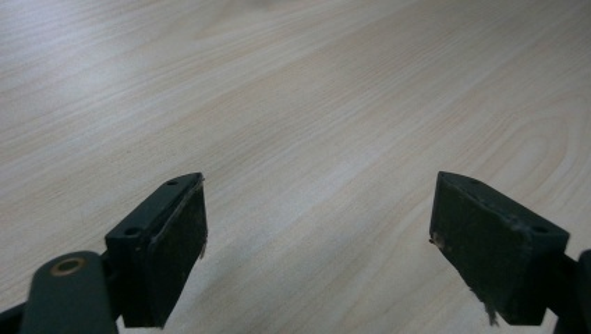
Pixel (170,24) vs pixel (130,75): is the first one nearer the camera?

no

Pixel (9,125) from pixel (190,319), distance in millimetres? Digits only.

130

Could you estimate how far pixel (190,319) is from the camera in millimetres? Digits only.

108

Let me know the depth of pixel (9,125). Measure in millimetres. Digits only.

145

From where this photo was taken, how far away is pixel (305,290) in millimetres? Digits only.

116

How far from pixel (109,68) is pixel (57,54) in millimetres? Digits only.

33

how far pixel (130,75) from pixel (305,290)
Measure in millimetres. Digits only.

148

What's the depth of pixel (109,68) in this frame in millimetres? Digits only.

170

